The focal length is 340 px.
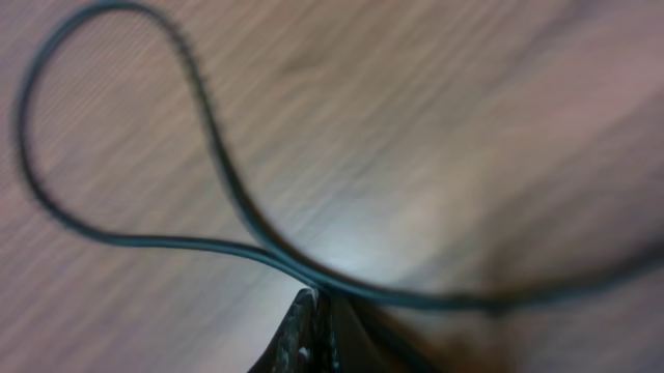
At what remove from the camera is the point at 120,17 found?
16.6cm

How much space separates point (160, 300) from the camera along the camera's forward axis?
4.73 inches

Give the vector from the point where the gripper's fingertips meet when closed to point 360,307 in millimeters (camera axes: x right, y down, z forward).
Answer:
(10, 2, 6)

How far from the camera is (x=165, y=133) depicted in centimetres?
13.9

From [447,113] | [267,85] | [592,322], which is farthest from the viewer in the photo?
[267,85]

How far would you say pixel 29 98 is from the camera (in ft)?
0.559

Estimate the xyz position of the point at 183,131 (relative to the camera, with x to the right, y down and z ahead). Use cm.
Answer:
(-5.9, -2.2, 13.7)

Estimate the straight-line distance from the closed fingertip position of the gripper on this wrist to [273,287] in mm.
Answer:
24

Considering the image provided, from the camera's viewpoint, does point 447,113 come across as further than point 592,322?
Yes

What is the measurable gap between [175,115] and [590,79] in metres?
0.148

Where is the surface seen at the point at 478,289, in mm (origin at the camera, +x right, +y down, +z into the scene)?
(42, 29, 94)

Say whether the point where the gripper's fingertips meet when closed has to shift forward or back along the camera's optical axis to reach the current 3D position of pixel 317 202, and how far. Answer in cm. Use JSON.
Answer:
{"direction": "forward", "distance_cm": 1.8}

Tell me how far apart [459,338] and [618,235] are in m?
0.050

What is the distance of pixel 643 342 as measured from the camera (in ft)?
0.265

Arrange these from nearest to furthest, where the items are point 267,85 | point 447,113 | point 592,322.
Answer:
point 592,322
point 447,113
point 267,85

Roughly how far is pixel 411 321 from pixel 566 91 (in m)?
0.083

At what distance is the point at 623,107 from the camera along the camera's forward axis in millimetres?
95

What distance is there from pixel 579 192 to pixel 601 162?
1.0cm

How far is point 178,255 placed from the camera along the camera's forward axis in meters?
0.123

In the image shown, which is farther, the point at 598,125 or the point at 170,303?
the point at 170,303

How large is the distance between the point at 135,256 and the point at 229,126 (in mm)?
61

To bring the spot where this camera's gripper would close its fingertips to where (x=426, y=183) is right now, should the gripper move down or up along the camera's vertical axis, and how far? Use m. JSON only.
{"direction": "up", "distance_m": 0.035}

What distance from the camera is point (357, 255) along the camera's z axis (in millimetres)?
105

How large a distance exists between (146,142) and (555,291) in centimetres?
15.4

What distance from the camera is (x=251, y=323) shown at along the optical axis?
109 millimetres

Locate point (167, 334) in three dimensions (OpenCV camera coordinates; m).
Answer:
(-0.056, 0.052, 0.116)

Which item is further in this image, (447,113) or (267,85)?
(267,85)
